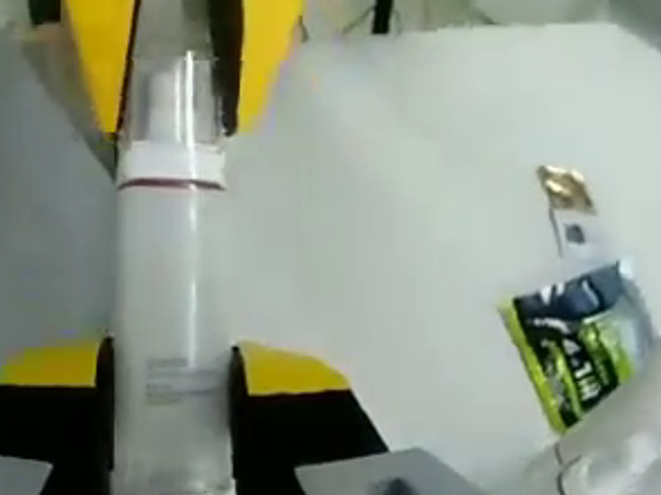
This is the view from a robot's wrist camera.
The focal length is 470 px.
Of pixel x=545, y=193 and pixel x=359, y=59, which sits deeper in the scene?
pixel x=359, y=59
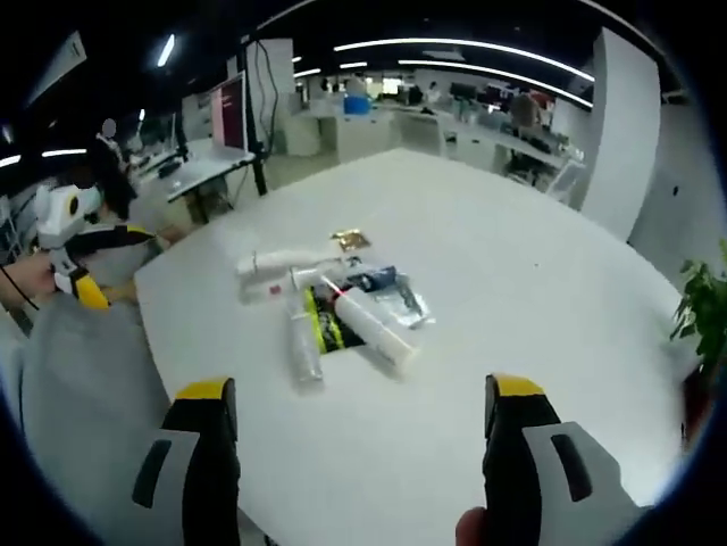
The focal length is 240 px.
Of pixel x=499, y=197 and pixel x=411, y=132, which sits deeper in the scene?
pixel x=411, y=132
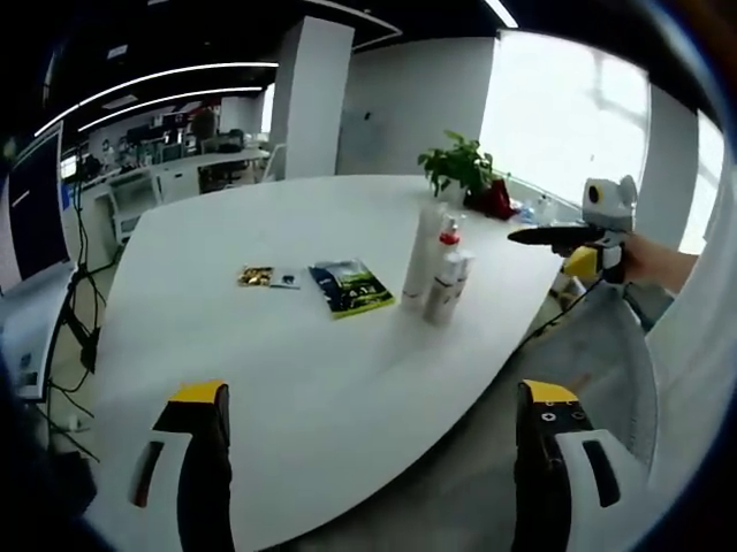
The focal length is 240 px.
Of pixel x=540, y=200 and pixel x=255, y=169, which sits deeper in the scene?
pixel x=255, y=169
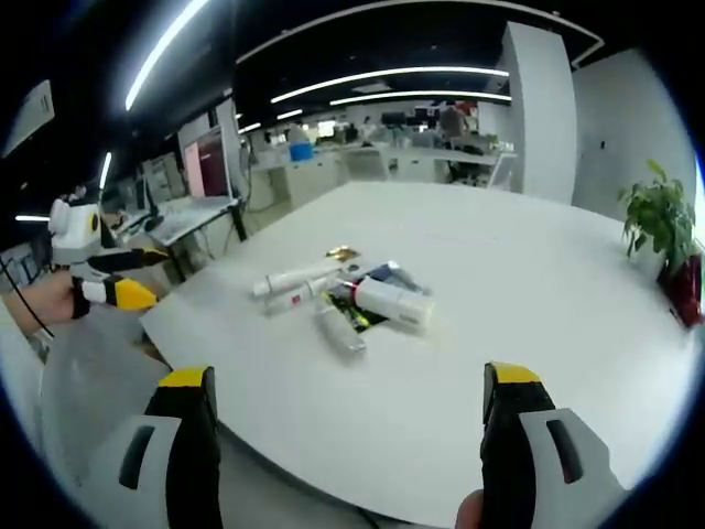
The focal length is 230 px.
Of pixel x=252, y=349 and pixel x=188, y=158, which sits deeper in the scene?
pixel x=188, y=158
